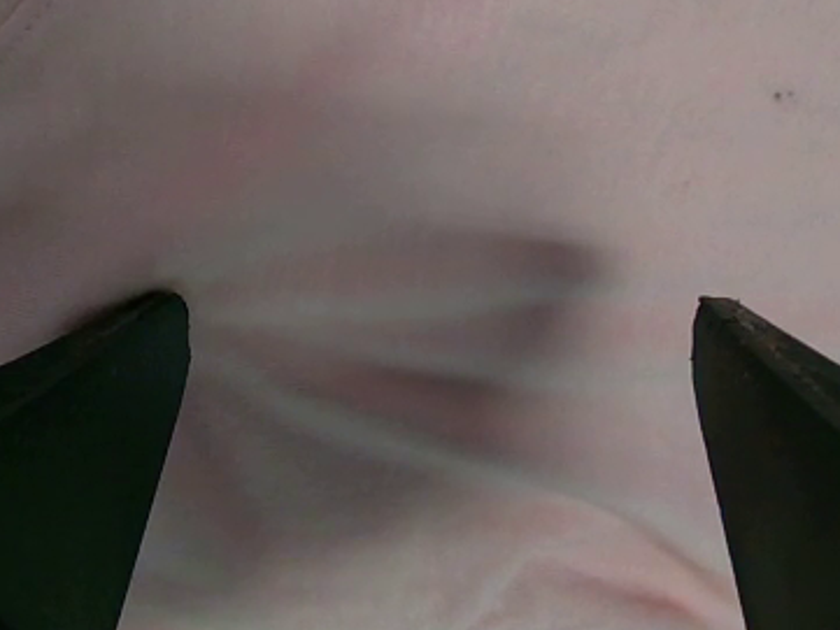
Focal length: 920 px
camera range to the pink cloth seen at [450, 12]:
14.7 cm
